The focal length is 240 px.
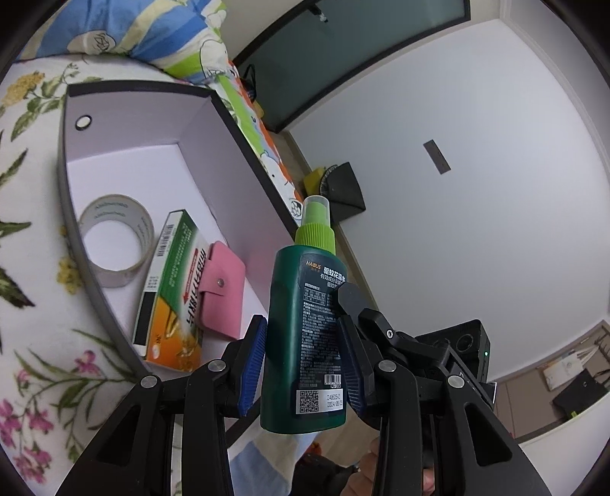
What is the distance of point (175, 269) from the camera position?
0.616 ft

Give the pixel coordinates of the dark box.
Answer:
[73,214]

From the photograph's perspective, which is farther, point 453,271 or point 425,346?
point 453,271

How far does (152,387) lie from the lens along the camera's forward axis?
6.0 cm

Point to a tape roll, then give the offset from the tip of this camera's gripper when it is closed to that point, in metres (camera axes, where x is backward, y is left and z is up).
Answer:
(114, 240), offset (-0.061, 0.202, 0.056)

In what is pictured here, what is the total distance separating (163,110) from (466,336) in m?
0.408

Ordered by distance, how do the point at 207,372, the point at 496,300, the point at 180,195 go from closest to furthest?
the point at 207,372
the point at 180,195
the point at 496,300

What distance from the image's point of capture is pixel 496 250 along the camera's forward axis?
1.245m

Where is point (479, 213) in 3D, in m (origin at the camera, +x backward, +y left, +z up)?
(-1.267, -1.212, 0.324)

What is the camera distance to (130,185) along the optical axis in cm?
22.2

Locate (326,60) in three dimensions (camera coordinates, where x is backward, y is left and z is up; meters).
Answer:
(-1.163, -0.160, 1.355)

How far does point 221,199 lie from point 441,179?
1.579 m

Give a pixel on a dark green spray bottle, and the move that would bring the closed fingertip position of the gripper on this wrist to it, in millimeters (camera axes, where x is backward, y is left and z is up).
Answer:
(305, 328), offset (22, -1, 2)

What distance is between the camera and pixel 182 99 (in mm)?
215

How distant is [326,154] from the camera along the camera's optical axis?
175.2 cm

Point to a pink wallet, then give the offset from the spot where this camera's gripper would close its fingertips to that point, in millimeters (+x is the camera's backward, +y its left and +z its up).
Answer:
(223, 290), offset (-112, 86, 2)

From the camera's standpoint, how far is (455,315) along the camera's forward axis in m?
1.492

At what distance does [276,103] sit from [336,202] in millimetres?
892

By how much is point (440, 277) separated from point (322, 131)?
1464 mm

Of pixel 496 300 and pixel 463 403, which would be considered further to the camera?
pixel 496 300

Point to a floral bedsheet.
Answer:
(34,324)

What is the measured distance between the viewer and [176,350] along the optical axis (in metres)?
0.170
